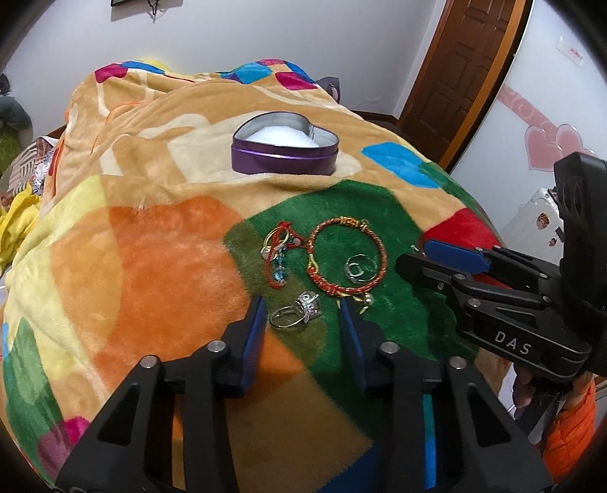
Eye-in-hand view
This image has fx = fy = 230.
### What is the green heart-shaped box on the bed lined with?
The box is purple; its lining is white.

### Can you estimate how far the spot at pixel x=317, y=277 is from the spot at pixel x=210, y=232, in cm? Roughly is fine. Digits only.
8

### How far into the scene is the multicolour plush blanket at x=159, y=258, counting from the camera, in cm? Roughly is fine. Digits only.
10

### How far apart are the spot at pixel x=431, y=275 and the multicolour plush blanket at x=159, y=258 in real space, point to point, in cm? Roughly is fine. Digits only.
15

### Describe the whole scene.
A bed in a room with pale walls is covered by a soft, brightly patterned blanket, with a few pieces of jewellery and an open box lying on it. Black gripper jaws reach in from the bottom edge, and another black gripper held by someone in an orange sleeve comes in from the right. A brown door stands in the background.

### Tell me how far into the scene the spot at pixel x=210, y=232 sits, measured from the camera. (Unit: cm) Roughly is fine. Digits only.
15

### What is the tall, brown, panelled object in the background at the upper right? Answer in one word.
Door

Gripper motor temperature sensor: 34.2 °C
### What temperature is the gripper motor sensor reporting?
The gripper motor sensor reports 34.2 °C.

